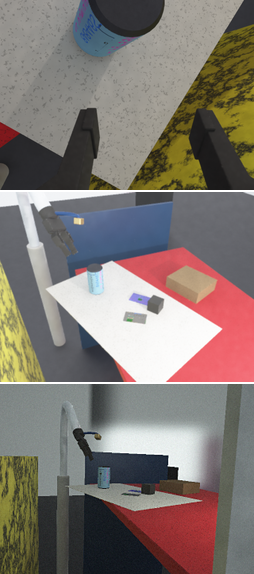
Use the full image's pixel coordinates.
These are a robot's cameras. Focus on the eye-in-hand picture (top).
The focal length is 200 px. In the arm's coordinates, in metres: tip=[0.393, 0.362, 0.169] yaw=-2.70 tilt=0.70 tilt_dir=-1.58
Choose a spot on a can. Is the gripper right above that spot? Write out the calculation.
Can: at (114, 23)
Spot straight below the gripper: (93, 103)
Error right in the picture ~ -0.007 m (as if seen from straight overhead; perspective puts the point's pixel right of the landing spot)
Error up in the picture ~ 0.070 m
Picture right, in the arm's axes = (cos(yaw), sin(yaw)) = (cos(-2.70), sin(-2.70)) = (-0.904, -0.427)
Picture up, in the arm's axes = (-sin(yaw), cos(yaw)) = (0.427, -0.904)
Move = error right * picture right + error up * picture up = -0.007 * (-0.904, -0.427) + 0.070 * (0.427, -0.904) = (0.036, -0.060) m
Target = tip + move = (0.393, 0.362) + (0.036, -0.060) = (0.429, 0.302) m
Length of the move = sqrt(0.036**2 + (-0.060)**2) = 0.070 m
Lined up (within 0.02 m)? 0.070 >= 0.02, so no
